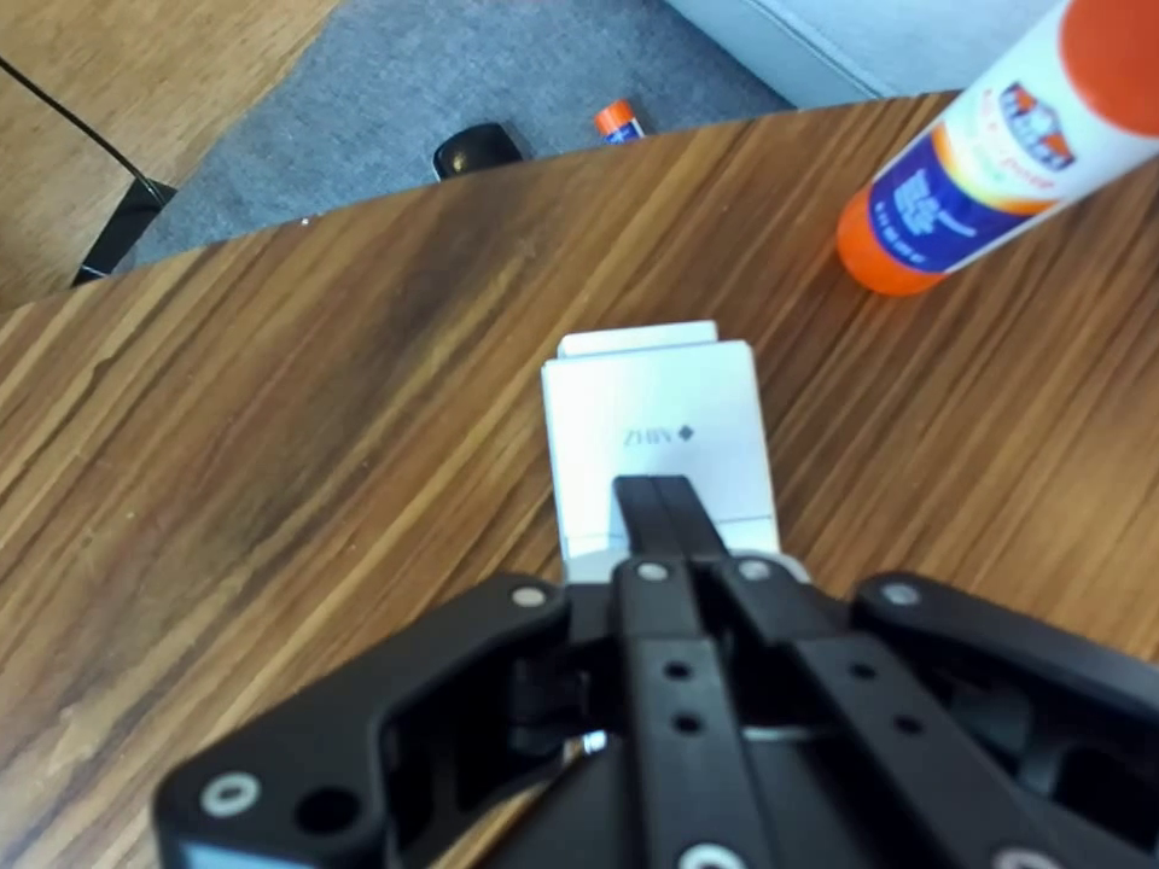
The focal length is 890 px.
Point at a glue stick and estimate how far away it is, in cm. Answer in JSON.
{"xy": [1129, 70], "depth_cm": 11.7}
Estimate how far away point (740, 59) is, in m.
0.683
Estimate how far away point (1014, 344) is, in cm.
19.8
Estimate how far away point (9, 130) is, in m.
1.227
